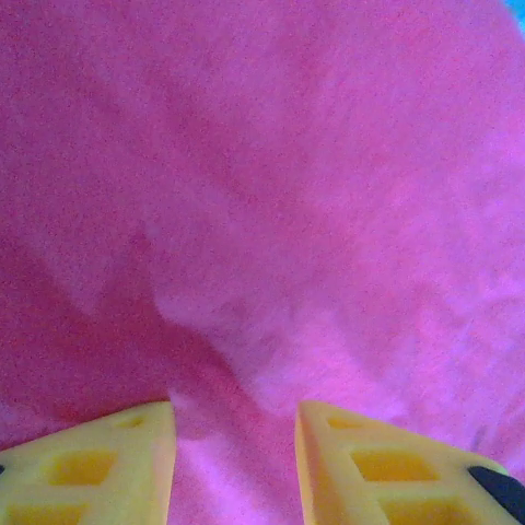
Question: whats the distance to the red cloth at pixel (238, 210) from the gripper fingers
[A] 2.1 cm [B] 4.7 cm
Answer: B

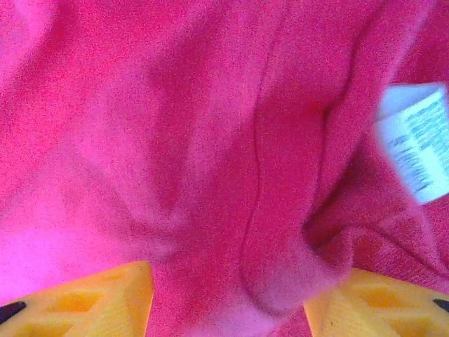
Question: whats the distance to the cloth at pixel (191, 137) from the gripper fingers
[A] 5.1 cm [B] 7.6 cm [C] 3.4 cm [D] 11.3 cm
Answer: A

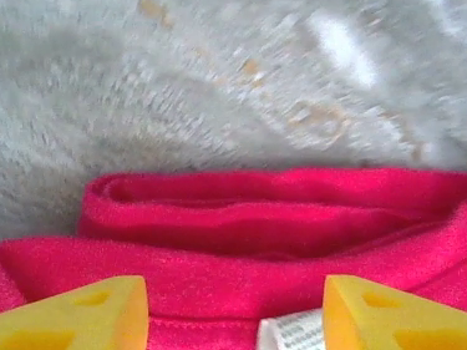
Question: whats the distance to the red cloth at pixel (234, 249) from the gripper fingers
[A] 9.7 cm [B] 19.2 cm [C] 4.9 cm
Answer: C

